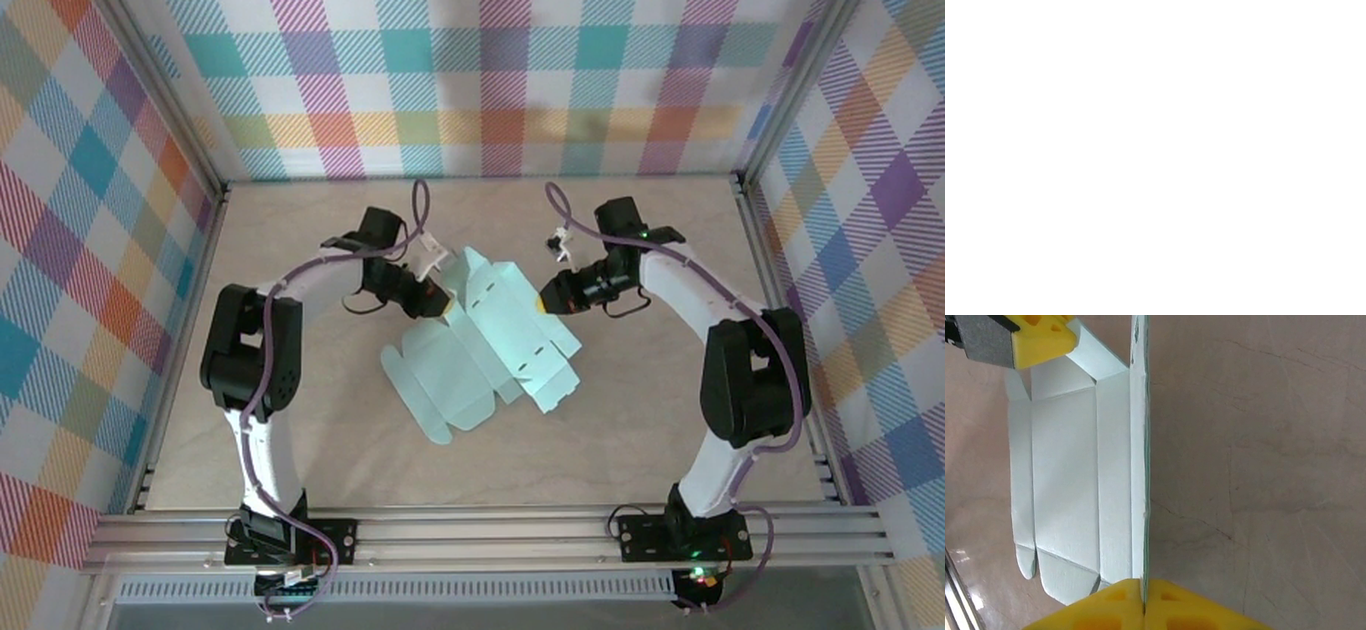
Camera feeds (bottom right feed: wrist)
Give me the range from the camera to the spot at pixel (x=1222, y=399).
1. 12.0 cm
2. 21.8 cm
2
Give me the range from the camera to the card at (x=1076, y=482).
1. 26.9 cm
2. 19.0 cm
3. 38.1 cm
1
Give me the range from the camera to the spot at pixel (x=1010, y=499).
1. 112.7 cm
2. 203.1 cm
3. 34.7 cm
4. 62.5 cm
3
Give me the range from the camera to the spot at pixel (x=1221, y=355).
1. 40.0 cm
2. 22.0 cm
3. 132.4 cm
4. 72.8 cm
2
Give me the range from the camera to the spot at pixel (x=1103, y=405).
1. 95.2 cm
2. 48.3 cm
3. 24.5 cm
3
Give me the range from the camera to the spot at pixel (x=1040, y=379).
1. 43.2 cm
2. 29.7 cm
2
